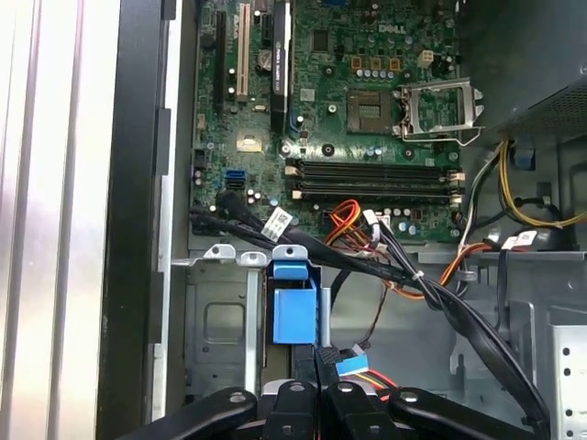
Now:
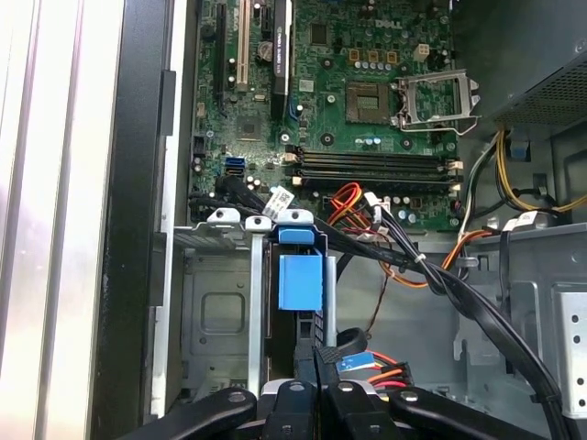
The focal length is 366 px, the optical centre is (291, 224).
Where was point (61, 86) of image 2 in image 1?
[63, 97]
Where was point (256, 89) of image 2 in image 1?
[256, 99]
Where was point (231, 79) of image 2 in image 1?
[231, 90]
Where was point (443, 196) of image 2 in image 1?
[444, 207]
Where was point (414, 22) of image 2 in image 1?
[418, 26]
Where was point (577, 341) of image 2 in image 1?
[567, 374]
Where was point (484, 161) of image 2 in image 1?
[487, 171]
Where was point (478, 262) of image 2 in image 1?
[477, 275]
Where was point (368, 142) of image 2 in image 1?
[369, 153]
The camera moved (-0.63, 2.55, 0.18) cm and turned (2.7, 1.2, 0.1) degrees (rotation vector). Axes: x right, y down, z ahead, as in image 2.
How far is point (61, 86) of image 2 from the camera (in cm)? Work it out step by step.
In image 1: (63, 97)
Lens distortion: small
Corrected for the turn = (63, 97) rotated by (-2.7, -1.2, -0.1) degrees = (56, 115)
Shift in y = 115 − 86 = 29 px
Pixels from centre = 115 − 224 = -109 px
Depth = (focal length × move down − pixels from centre × move ahead) / shift = (366 × 2.55 − (-109) × 0.18) / 29 = (933.3 − (-19.62)) / 29 = 952.92 / 29 = 32.9 cm
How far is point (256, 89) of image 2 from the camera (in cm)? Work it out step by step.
In image 1: (256, 99)
Lens distortion: small
Corrected for the turn = (256, 99) rotated by (-2.7, -1.2, -0.1) degrees = (249, 118)
Shift in y = 118 − 89 = 29 px
Pixels from centre = 118 − 224 = -106 px
Depth = (focal length × move down − pixels from centre × move ahead) / shift = (366 × 2.55 − (-106) × 0.18) / 29 = (933.3 − (-19.08)) / 29 = 952.38 / 29 = 32.8 cm
